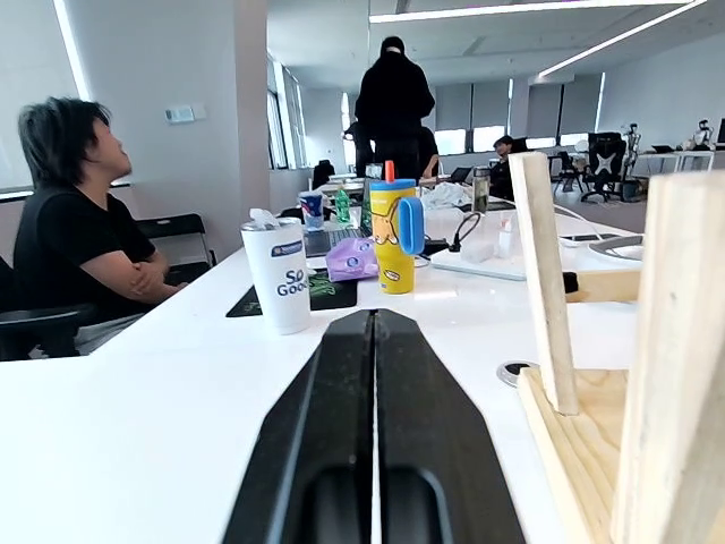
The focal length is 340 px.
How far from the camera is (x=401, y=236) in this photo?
601mm

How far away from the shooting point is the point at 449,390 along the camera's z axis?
2.50 inches

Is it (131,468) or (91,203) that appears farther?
(91,203)

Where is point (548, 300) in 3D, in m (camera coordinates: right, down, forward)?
(0.130, 0.003, 0.251)

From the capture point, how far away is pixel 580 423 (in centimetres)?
26.6

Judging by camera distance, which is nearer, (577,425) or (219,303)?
(577,425)

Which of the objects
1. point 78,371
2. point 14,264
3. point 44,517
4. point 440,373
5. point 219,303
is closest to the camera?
point 440,373

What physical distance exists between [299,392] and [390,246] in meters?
0.57

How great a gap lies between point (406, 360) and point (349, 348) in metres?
0.01

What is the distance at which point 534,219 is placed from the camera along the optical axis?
246 mm

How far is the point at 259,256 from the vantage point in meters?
0.48

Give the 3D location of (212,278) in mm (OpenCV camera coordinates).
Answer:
(-398, -47, 866)

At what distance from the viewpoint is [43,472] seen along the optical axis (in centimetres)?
30.0

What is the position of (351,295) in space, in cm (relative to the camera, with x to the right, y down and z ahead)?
(-3.6, -0.3, 67.2)

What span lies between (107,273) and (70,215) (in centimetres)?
17.6

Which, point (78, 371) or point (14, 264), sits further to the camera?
point (14, 264)

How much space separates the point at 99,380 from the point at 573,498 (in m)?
0.52

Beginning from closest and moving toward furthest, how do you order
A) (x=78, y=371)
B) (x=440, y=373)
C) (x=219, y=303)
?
1. (x=440, y=373)
2. (x=78, y=371)
3. (x=219, y=303)

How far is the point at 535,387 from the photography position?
0.32 meters

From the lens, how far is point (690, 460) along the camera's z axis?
10.8 cm

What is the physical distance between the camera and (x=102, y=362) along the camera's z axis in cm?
48.4

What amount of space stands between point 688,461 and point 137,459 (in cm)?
38.4

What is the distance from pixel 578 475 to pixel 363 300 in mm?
459
